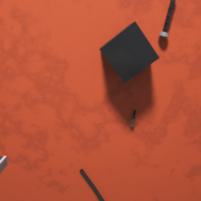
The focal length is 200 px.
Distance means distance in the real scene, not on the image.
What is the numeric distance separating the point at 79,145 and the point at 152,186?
0.354 feet

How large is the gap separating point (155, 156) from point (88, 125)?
0.296 ft

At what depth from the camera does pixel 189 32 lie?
7.63 inches

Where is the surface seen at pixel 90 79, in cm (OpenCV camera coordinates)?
(-1.1, -2.2, 20.9)

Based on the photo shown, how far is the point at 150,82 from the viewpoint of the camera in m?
0.209

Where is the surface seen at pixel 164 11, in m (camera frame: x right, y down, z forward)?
(0.062, -0.086, 0.189)

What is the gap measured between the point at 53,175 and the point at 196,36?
227 millimetres

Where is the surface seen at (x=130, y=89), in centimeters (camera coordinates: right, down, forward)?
(3.3, -1.2, 21.2)

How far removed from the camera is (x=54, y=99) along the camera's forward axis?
0.711 feet

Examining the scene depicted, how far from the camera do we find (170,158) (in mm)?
237

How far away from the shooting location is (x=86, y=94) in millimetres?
214

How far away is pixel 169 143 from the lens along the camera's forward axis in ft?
0.758

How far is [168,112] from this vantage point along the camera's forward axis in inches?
8.64

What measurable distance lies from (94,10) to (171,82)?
0.357ft

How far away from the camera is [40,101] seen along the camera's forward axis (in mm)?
218

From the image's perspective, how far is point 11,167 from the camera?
24.3cm
